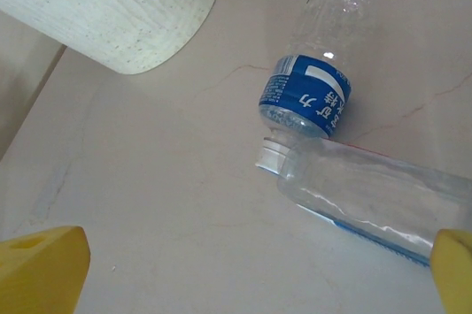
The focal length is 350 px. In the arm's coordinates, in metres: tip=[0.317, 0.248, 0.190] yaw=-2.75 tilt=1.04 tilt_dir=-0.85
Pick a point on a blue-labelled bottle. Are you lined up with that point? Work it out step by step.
Blue-labelled bottle: at (314, 77)
Going straight down, the gripper lands at: (385, 280)
Error right in the image ≈ -0.017 m
Error up in the image ≈ 0.131 m
Image right, in the arm's axes = (cos(yaw), sin(yaw)) = (cos(-2.75), sin(-2.75)) = (-0.924, -0.382)
Image up, in the arm's axes = (-sin(yaw), cos(yaw)) = (0.382, -0.924)
Move = error right × image right + error up × image up = -0.017 × (-0.924, -0.382) + 0.131 × (0.382, -0.924) = (0.066, -0.115) m
New position = tip + move = (0.317, 0.248) + (0.066, -0.115) = (0.383, 0.133) m
Distance to move = √(0.066² + (-0.115)²) = 0.133 m
Lined up (within 0.02 m)? 0.133 ≥ 0.02, so no
